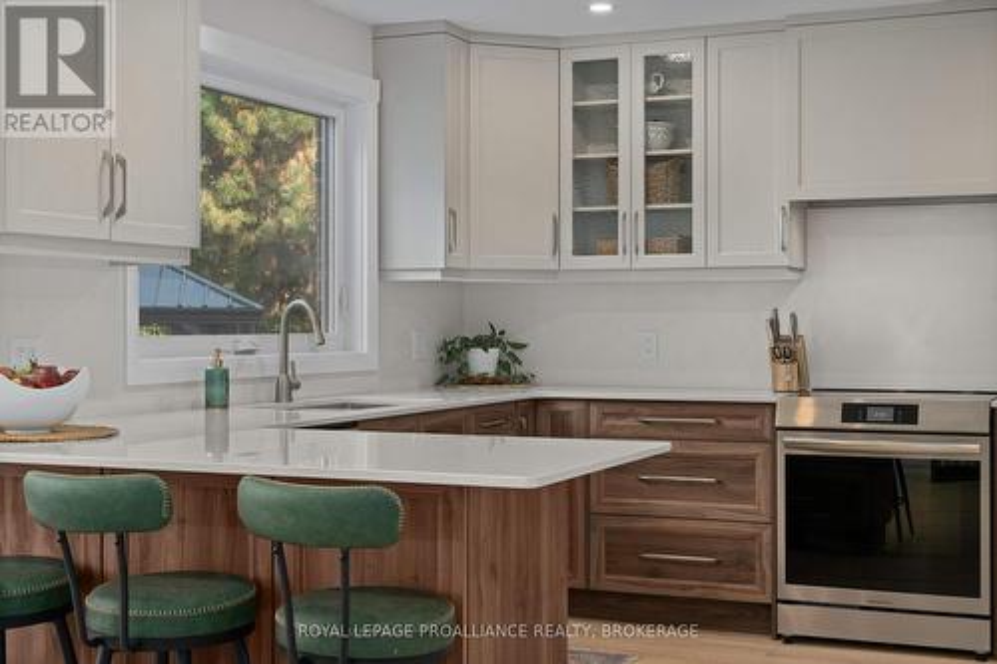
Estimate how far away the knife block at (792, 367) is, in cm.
507.8
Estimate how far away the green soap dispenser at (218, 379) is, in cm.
422.3
